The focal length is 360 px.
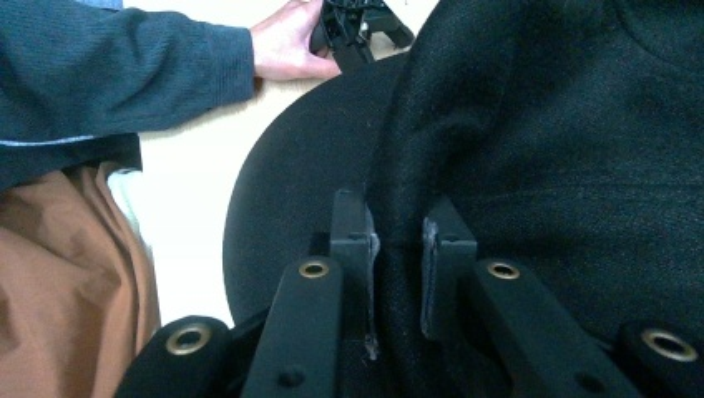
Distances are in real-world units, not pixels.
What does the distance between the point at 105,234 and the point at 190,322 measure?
1.286ft

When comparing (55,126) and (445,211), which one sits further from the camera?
(55,126)

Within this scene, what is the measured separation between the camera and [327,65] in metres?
0.386

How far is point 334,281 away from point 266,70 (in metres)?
0.357

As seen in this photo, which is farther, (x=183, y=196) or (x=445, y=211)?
(x=183, y=196)

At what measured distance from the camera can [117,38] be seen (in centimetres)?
30.8

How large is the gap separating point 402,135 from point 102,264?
1.300 feet

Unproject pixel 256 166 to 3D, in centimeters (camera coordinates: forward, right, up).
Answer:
(16.9, -4.4, 1.5)

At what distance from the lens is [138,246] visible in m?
0.387

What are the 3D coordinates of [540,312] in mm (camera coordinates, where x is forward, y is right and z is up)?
(62, 33, -20)

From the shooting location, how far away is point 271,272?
0.489 feet

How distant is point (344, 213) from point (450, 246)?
0.029 metres

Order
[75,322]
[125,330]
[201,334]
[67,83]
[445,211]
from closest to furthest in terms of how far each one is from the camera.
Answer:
[201,334] → [445,211] → [67,83] → [75,322] → [125,330]

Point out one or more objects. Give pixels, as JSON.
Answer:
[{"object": "black cap", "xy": [565, 150]}]

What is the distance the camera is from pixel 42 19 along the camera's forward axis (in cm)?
28.4

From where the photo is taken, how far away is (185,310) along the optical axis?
363 mm

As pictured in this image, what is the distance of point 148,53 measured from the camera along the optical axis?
1.067 ft

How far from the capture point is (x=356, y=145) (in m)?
0.168
